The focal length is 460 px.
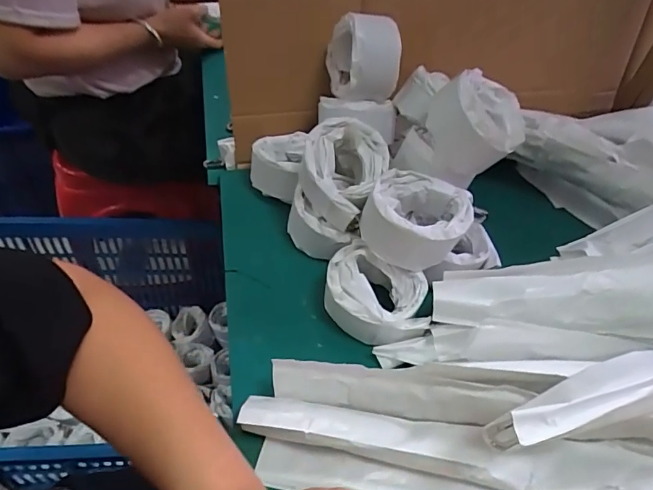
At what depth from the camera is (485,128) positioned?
0.427m

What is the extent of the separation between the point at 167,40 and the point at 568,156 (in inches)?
29.30

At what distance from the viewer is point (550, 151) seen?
0.582 m

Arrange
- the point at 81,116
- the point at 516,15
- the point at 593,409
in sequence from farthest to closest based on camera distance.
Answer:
the point at 81,116 > the point at 516,15 > the point at 593,409

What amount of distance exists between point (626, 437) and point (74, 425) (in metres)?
1.034

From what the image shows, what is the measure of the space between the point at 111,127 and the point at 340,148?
62.9 centimetres

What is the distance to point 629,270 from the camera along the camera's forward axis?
385mm

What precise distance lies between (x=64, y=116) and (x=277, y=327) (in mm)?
768

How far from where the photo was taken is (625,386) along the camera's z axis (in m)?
0.301

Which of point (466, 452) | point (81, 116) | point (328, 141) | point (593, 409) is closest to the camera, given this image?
point (593, 409)

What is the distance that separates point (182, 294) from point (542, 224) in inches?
35.27

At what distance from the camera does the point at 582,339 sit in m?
0.353

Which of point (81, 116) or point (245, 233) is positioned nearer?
point (245, 233)

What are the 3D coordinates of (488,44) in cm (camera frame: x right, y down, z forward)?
(22.6, -28.0, 63.8)

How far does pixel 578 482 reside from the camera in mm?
327

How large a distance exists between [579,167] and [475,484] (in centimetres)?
41.3

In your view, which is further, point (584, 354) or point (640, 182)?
point (640, 182)

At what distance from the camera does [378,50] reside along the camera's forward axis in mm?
490

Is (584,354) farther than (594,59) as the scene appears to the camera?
No

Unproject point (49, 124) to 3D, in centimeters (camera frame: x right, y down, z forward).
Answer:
(-59.3, -25.7, 100.0)

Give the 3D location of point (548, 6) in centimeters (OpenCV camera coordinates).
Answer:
(30.5, -32.7, 62.8)

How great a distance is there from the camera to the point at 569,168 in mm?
584

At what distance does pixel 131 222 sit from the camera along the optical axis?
1022 millimetres
